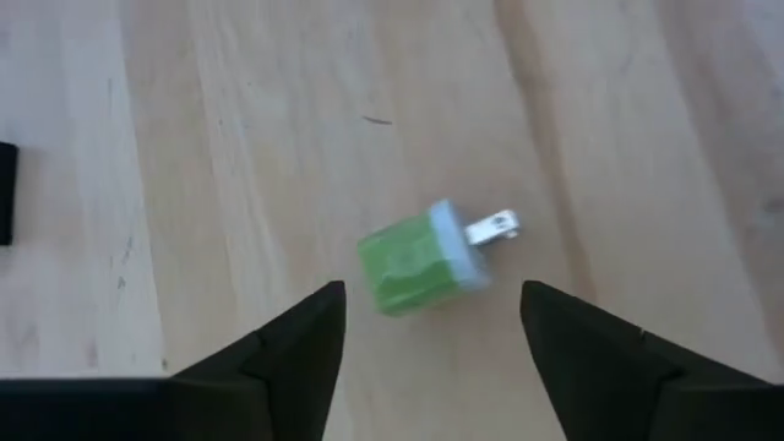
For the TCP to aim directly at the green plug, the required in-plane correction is 0.003 m left and 0.003 m up.
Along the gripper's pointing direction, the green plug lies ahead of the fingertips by 0.015 m.
